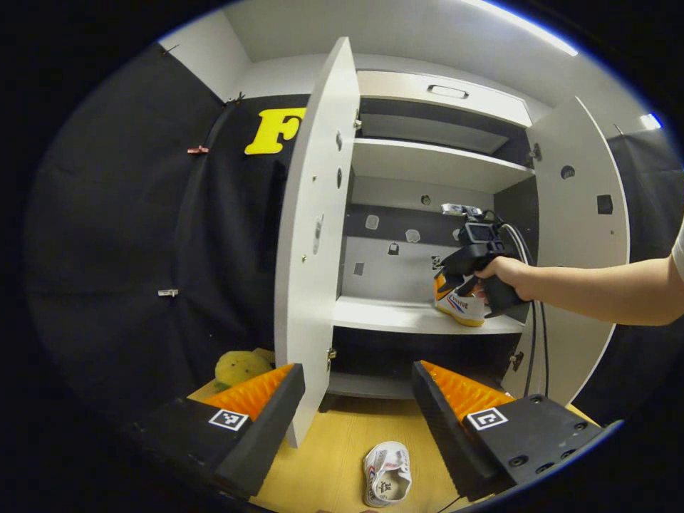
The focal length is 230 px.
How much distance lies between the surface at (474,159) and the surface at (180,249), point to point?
Around 110.9 centimeters.
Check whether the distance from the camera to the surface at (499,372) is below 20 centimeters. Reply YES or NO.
NO.
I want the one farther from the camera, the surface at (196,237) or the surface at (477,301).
The surface at (196,237).
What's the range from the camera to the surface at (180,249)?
Around 80.6 centimeters.
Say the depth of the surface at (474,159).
Around 43.6 centimeters.
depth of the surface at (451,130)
Around 52.9 centimeters.
